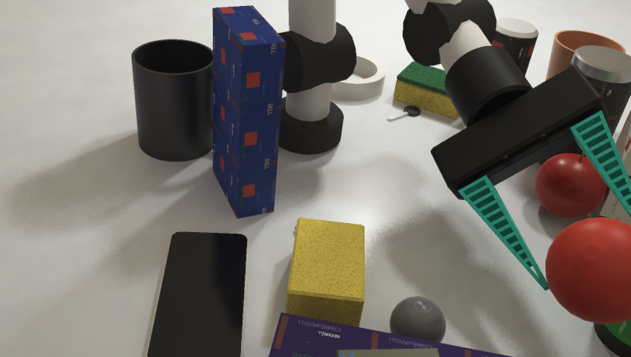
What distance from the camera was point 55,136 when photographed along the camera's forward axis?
67.3 centimetres

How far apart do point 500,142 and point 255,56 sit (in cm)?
21.6

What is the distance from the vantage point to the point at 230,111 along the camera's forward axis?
21.58 inches

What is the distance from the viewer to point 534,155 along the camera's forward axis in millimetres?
513

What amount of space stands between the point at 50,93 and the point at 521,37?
55.5cm

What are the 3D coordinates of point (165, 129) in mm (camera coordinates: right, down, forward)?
(-153, -51, 632)

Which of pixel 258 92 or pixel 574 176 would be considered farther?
pixel 574 176

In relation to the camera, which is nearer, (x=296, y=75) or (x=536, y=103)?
(x=536, y=103)

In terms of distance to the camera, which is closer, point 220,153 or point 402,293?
point 402,293

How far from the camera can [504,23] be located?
707 millimetres

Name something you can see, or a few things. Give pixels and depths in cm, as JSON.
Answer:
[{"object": "mug", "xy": [173, 99], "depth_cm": 61.3}, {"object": "ball", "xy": [418, 319], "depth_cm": 45.6}, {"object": "sponge", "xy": [424, 89], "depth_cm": 78.9}, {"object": "box", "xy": [246, 107], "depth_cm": 52.1}]

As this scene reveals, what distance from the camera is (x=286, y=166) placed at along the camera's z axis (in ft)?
2.191

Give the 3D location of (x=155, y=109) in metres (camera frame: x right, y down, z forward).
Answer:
(-0.160, -0.069, 0.621)

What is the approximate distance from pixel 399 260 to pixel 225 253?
0.516ft

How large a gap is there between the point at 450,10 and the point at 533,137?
16.4 cm

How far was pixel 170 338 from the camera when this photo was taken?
458 millimetres

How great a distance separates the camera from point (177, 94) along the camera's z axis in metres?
0.611

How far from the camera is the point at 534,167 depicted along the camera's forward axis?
28.12 inches
